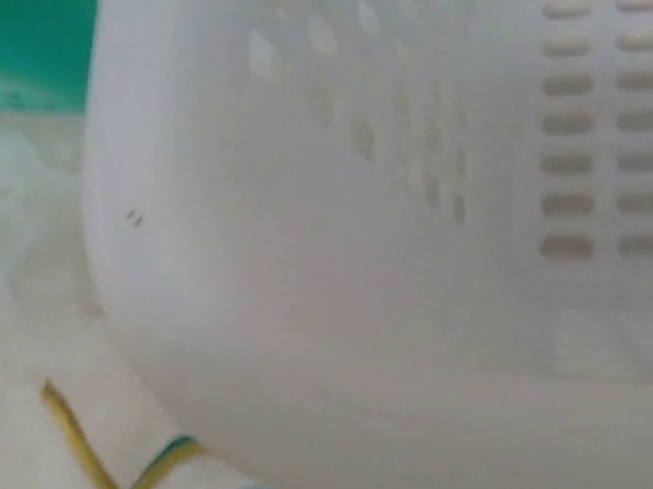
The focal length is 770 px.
- Less than 0.08m from the camera: is that where point (550, 123) is? True or false?
- False
- Tell me: point (542, 143) or point (135, 287), which is nearer the camera?
- Point (135, 287)
- depth from camera for point (41, 221)
In metres, please.
- Around 0.214m
- Could you check if point (554, 242) is closer to the camera than 0.08m? True or false?
- False
- From this vantage point, how far off is point (252, 322) (metres)?
- Around 0.075m
- Can you estimate how far point (550, 123) is from point (41, 221) (metres)?
- Around 0.138m
- What's the depth to point (587, 472) (metres)?
- Around 0.064m
